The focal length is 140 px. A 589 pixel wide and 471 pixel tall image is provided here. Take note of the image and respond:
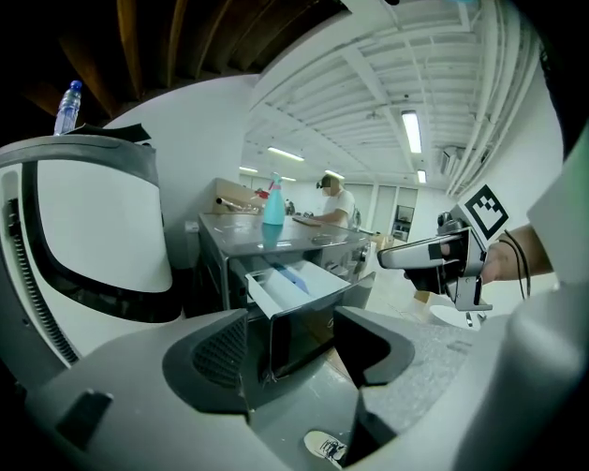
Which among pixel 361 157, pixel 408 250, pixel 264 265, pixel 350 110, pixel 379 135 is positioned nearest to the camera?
pixel 408 250

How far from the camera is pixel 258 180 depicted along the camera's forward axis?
6507mm

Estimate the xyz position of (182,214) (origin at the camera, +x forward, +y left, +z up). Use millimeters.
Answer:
(1184, 1123, 207)

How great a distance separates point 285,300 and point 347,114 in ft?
9.59

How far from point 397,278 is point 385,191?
3.84 m

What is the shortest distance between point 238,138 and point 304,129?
6.276ft

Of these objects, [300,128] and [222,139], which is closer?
[222,139]

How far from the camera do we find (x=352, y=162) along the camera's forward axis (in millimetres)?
3992

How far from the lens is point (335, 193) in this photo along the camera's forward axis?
1.54 metres

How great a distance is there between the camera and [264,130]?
9.449ft

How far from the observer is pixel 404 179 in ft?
13.23

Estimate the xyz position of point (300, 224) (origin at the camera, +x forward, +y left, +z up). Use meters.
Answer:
(0.608, -0.024, 0.049)

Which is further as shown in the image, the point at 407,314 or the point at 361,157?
the point at 361,157

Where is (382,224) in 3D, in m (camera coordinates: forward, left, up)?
(5.203, -3.576, 0.459)

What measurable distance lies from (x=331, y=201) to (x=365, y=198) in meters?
4.73

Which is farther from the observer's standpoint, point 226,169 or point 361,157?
point 361,157

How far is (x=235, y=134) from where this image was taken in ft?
4.49

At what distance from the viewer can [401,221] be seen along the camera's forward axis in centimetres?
486.3

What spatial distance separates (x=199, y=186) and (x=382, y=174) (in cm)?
529.2

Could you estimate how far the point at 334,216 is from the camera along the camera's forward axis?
140.8 centimetres

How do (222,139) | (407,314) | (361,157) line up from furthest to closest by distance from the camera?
(361,157) > (407,314) > (222,139)

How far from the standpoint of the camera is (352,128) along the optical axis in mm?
2309

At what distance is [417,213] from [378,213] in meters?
1.49
